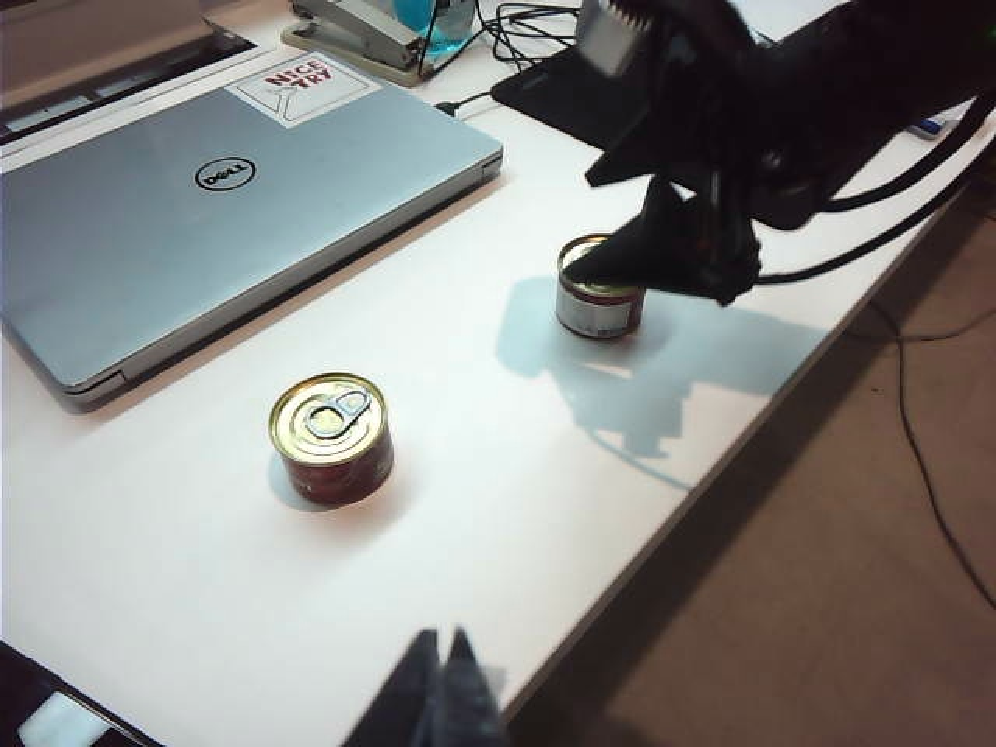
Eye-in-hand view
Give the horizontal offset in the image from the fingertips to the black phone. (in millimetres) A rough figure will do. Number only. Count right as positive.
-171
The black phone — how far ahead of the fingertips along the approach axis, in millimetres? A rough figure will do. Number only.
107
